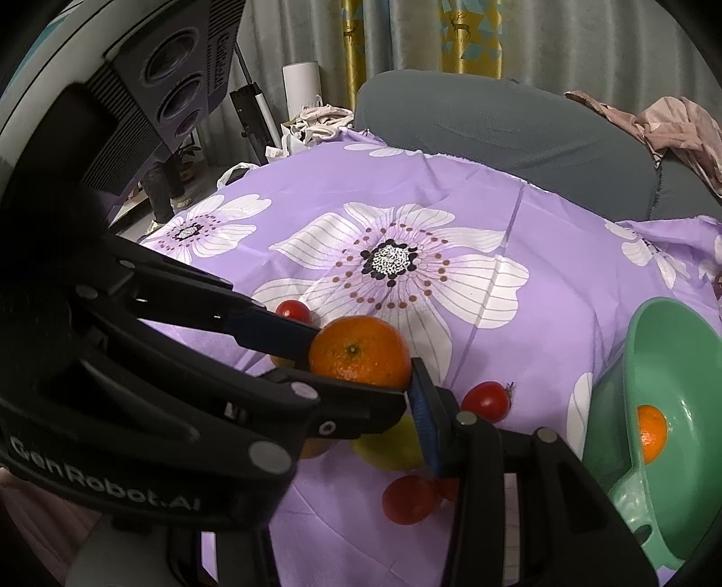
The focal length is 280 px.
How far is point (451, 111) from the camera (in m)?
0.49
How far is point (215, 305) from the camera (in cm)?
10.3
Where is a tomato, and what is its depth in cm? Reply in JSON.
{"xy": [409, 498], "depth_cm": 10.8}
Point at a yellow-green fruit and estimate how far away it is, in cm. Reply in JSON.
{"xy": [395, 449], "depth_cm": 11.9}
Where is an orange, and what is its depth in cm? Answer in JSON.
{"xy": [362, 349], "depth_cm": 9.8}
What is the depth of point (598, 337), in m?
0.16
